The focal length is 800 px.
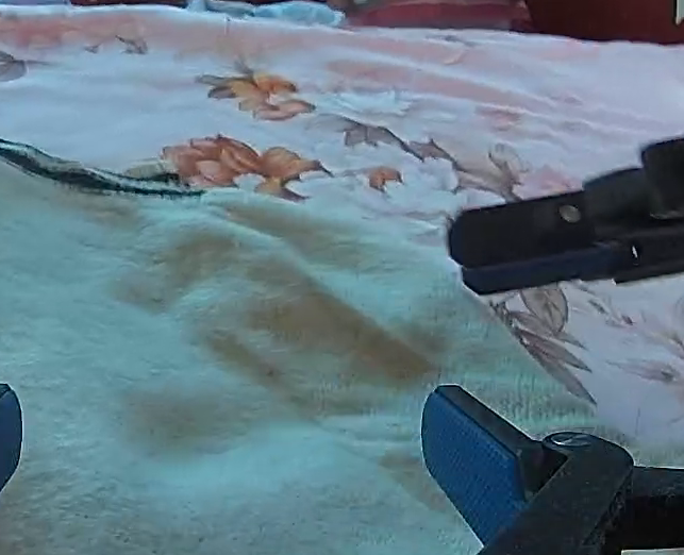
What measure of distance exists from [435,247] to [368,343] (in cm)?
15.9

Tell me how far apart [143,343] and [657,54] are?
0.924 meters

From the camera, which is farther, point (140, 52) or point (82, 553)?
point (140, 52)

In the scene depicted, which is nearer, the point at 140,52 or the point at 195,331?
the point at 195,331

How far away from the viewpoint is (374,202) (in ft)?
1.412

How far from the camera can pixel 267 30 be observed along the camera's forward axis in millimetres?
574

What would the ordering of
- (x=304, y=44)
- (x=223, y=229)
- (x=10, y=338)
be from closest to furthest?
1. (x=10, y=338)
2. (x=223, y=229)
3. (x=304, y=44)

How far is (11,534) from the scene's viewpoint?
16.0 centimetres

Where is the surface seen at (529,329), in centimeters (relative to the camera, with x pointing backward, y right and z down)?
(-37.6, 9.0, 2.5)

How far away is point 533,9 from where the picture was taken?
75.37 inches

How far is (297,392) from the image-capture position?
24.0cm

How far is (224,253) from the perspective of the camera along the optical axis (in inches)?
11.02

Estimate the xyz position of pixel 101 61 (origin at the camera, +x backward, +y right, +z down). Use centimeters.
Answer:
(-47.7, -15.1, -13.7)

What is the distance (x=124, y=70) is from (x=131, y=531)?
1.196 feet

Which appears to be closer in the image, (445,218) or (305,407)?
(305,407)

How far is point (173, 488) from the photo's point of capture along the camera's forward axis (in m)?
0.189

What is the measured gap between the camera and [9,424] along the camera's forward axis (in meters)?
0.130

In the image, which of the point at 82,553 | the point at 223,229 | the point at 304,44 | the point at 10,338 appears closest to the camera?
the point at 82,553

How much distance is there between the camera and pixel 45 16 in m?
0.484

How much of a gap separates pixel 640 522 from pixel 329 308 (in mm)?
182

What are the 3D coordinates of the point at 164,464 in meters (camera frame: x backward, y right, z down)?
(-0.196, -0.044, 0.048)

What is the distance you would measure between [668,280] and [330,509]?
33.8cm

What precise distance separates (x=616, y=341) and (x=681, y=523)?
310 mm
